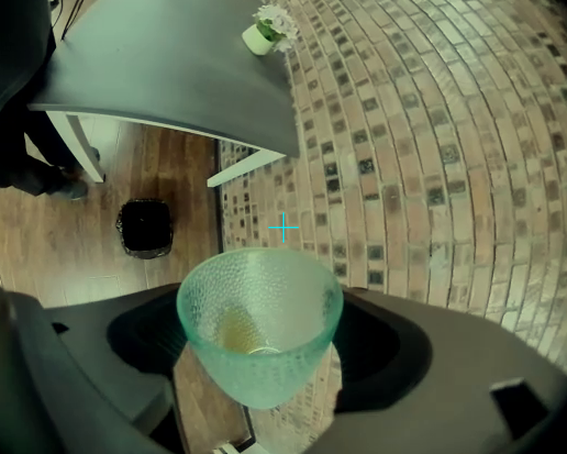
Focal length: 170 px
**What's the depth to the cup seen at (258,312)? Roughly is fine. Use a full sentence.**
From the viewpoint of this photo, the cup seen at (258,312) is 11 centimeters away.

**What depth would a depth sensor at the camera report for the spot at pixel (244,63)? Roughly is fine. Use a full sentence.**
Measured from the camera, the spot at pixel (244,63) is 40 centimeters away.

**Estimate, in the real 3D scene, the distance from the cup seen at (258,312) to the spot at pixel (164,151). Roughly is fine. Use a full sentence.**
The estimated distance from the spot at pixel (164,151) to the cup seen at (258,312) is 116 centimeters.

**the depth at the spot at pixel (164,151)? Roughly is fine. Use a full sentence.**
The camera sees the spot at pixel (164,151) at a depth of 82 centimeters.

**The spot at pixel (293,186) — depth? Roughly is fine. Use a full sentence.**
The range from the camera to the spot at pixel (293,186) is 64 centimeters.

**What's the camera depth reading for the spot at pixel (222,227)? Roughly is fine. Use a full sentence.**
The spot at pixel (222,227) lies at roughly 106 centimeters from the camera.

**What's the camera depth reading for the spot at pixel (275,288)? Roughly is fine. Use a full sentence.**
Along the camera's viewing axis, the spot at pixel (275,288) is 10 centimeters out.

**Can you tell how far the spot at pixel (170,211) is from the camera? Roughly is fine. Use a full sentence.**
From the lens, the spot at pixel (170,211) is about 88 centimeters away.

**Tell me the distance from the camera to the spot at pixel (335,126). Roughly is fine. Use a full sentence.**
The spot at pixel (335,126) lies at roughly 50 centimeters from the camera.

